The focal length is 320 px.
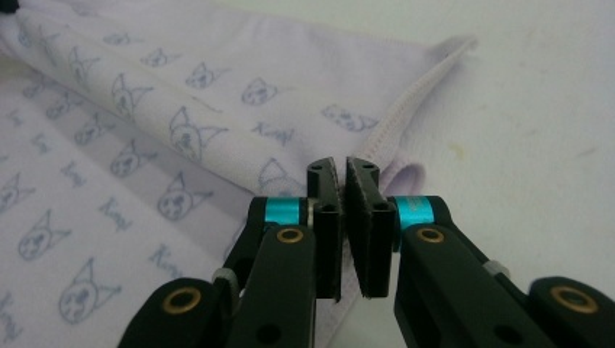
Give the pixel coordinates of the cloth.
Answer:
[218, 108]

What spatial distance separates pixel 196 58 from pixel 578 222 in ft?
0.79

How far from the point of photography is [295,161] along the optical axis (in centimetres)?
14.9

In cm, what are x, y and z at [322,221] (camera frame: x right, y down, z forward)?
(0.4, 1.2, 7.9)

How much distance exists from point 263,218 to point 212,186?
0.10m

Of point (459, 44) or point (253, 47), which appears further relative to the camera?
point (253, 47)

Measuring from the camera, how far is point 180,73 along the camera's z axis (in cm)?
22.2

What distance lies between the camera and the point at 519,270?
0.12m

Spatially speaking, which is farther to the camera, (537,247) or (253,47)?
(253,47)

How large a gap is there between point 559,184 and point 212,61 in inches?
8.52

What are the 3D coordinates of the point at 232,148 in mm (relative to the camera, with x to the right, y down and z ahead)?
(-35, -12, 150)

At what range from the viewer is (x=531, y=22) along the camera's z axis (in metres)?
0.20

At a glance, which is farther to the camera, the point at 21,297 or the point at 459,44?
the point at 459,44

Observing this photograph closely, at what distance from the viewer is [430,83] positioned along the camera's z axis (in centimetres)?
17.2

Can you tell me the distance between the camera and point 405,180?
14.1cm

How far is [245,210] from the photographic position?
6.12 inches

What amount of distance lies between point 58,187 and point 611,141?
297 mm

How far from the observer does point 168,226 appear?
16.2cm
